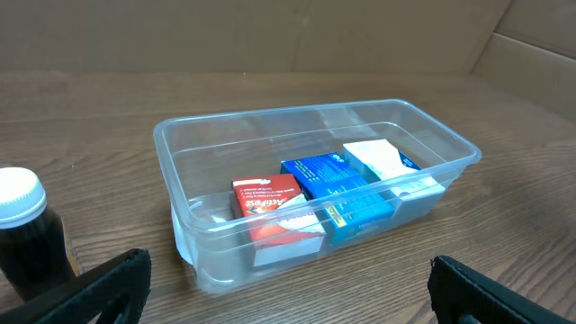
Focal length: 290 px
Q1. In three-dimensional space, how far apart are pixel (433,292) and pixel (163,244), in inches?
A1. It's about 9.6in.

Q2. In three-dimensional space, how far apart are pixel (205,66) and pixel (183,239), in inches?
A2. It's about 18.2in.

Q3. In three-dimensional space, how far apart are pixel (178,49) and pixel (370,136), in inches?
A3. It's about 15.6in.

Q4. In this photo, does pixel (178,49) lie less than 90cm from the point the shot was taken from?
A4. Yep.

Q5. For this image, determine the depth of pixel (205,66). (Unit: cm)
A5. Around 59.1cm.

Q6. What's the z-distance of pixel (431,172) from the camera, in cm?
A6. Close to 27.6cm.

